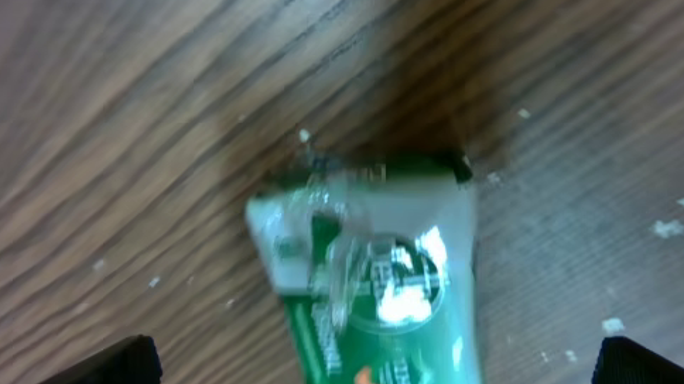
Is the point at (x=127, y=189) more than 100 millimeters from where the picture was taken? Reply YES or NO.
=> YES.
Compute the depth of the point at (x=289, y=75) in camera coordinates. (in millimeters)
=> Approximately 122 millimeters.
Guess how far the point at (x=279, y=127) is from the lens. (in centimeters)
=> Approximately 12.9 centimeters.
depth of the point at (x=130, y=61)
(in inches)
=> Approximately 4.9 inches.
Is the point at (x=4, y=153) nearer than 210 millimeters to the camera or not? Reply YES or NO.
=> YES.
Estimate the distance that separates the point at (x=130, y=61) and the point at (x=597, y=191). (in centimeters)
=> Approximately 13.4 centimeters.
